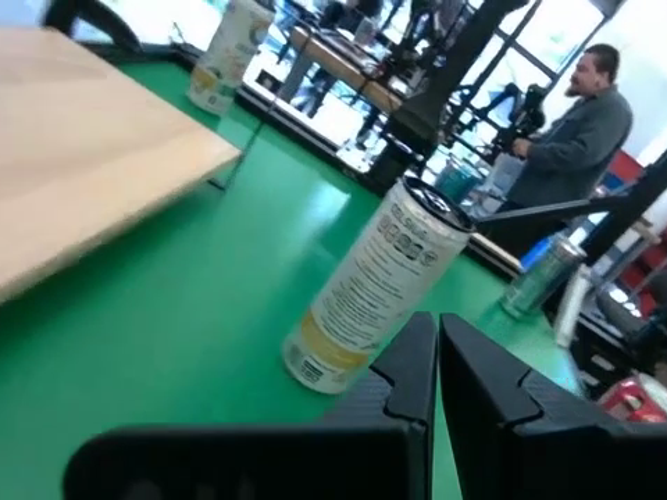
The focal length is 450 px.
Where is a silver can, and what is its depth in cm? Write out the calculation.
Pixel: (534, 285)
Edge pixels: (512, 314), (571, 241)
Size in pixels = sqrt((571 - 512)^2 + (314 - 241)^2) = 94 px
Physical size ≈ 14.4 cm
Distance from the camera = focal length * physical size / size in pixels = 450 * 14.4 / 94 = 68.9 cm
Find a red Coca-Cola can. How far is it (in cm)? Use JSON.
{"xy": [638, 400], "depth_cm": 36.8}
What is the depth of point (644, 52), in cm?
450.4
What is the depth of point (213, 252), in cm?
39.3
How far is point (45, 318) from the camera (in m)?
0.250
